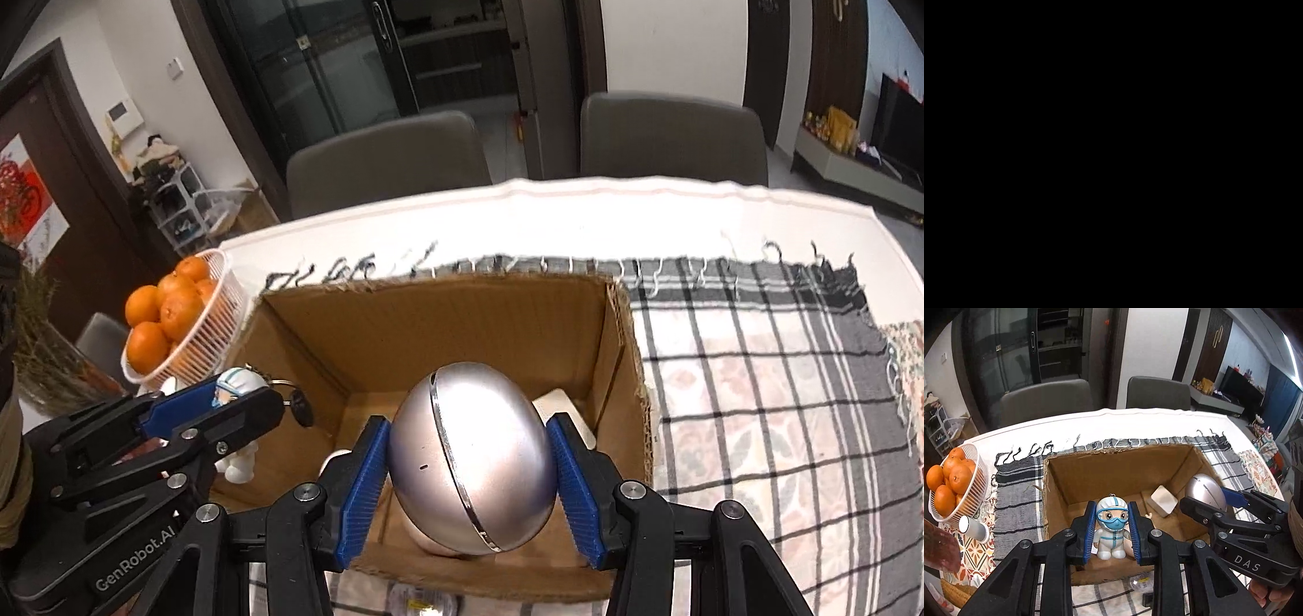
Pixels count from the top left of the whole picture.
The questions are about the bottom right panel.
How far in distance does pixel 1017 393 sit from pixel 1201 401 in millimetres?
2669

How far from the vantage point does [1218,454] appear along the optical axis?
1.430 feet

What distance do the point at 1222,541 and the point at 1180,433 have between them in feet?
1.60

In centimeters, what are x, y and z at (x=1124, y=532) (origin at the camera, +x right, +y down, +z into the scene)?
(1.0, 5.3, 11.2)

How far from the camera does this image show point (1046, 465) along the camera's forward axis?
0.16 meters

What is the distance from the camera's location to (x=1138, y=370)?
44.45 inches

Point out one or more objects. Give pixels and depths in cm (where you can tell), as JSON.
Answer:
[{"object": "white block", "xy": [1163, 503], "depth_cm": 26.9}, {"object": "open cardboard box", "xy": [1113, 471], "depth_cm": 21.9}, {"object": "small white figurine", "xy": [1112, 526], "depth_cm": 10.4}, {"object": "white cylinder", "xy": [973, 528]}]

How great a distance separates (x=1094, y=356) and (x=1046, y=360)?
6.329ft

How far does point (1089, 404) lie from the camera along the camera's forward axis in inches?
19.53

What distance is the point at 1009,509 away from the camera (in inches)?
10.24

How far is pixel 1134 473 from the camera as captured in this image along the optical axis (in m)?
0.24

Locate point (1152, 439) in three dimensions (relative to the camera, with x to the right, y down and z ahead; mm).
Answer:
(125, -92, 433)

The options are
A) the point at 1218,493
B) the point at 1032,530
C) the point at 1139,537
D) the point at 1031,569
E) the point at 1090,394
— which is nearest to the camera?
the point at 1031,569

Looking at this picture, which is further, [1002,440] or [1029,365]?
[1029,365]

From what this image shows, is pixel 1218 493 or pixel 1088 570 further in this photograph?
pixel 1088 570

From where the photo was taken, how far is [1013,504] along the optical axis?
0.27m

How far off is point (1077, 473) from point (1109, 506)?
108 millimetres

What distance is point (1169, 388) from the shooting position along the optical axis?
580mm
